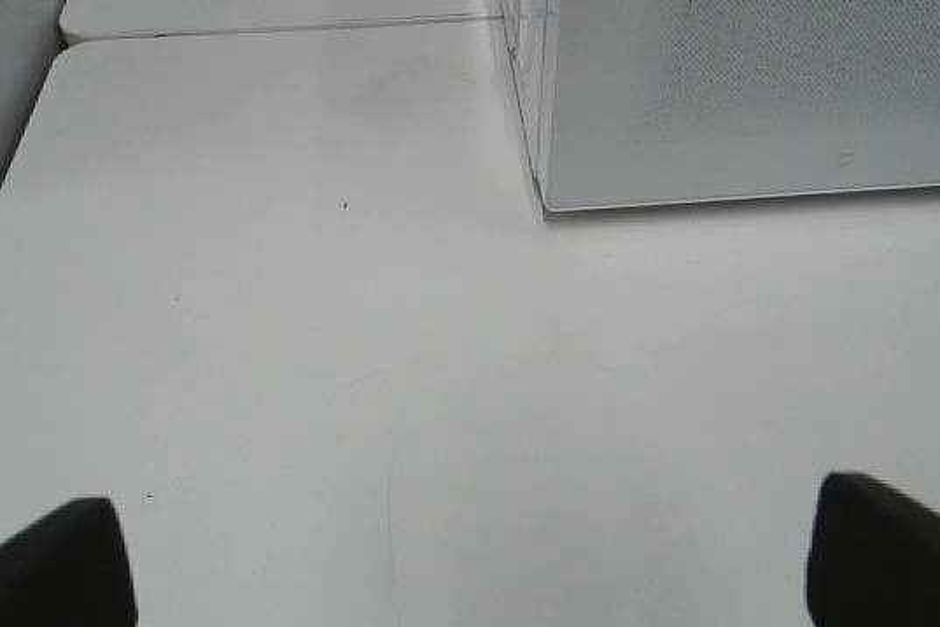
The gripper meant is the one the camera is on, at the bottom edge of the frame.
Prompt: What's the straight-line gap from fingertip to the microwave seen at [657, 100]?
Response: 412 millimeters

